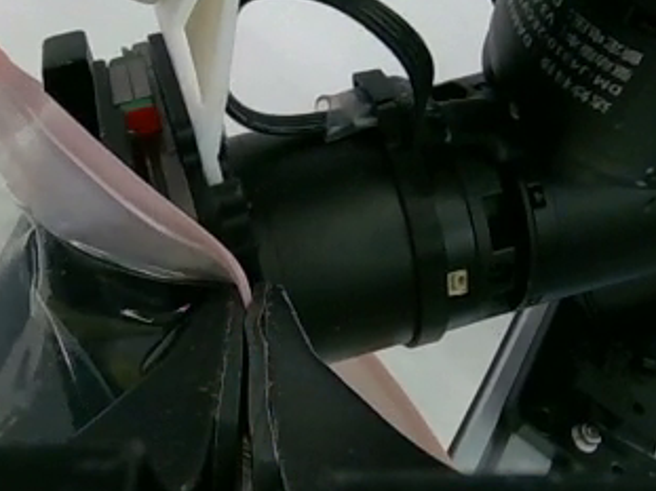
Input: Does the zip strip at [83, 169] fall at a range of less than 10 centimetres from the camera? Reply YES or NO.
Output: NO
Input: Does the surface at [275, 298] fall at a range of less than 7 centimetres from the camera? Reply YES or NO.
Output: NO
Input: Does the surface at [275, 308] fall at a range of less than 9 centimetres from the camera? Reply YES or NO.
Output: NO
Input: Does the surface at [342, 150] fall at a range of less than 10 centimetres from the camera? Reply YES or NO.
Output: NO
